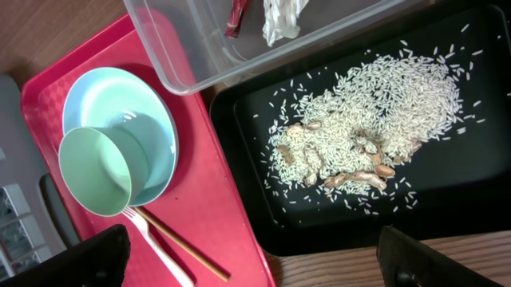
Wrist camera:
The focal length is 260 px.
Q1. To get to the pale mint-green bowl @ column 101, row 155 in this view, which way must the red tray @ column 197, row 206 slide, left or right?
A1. left

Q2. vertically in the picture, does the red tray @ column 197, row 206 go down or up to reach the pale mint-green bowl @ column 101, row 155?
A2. up

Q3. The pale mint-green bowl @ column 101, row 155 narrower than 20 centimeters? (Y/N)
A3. Y

